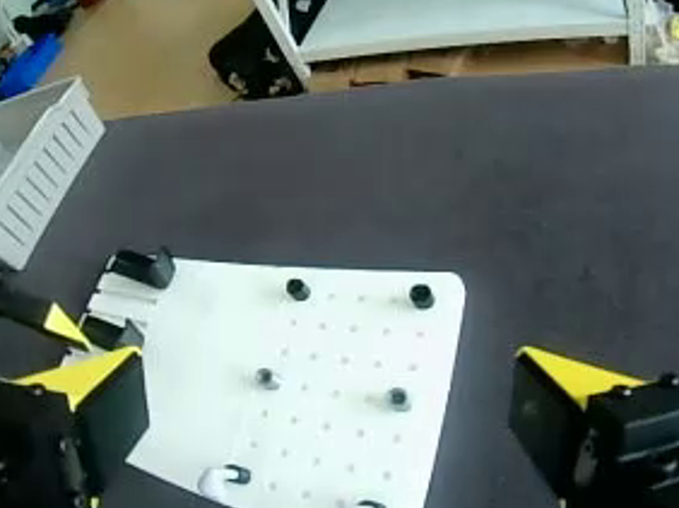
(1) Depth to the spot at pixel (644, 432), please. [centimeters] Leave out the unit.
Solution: 6.6
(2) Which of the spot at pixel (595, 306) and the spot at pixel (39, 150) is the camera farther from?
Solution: spot at pixel (39, 150)
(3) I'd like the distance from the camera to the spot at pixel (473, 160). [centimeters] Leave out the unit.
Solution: 33.7
